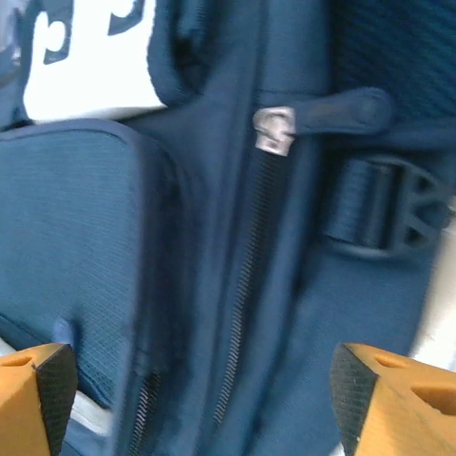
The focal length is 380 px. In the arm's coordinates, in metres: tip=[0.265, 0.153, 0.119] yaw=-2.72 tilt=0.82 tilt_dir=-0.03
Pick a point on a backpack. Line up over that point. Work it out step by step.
Backpack: pixel (321, 182)
Going straight down, the gripper lands at: (309, 306)
Error right in the picture ≈ 0.003 m
Error up in the picture ≈ 0.044 m
Picture right, in the arm's axes = (cos(yaw), sin(yaw)) = (cos(-2.72), sin(-2.72)) = (-0.912, -0.409)
Picture up, in the arm's axes = (-sin(yaw), cos(yaw)) = (0.409, -0.912)
Move = error right × picture right + error up × picture up = 0.003 × (-0.912, -0.409) + 0.044 × (0.409, -0.912) = (0.015, -0.041) m
New position = tip + move = (0.265, 0.153) + (0.015, -0.041) = (0.280, 0.112) m
Length of the move = √(0.015² + (-0.041)²) = 0.044 m
Lined up already (within 0.02 m)? 0.044 ≥ 0.02, so no
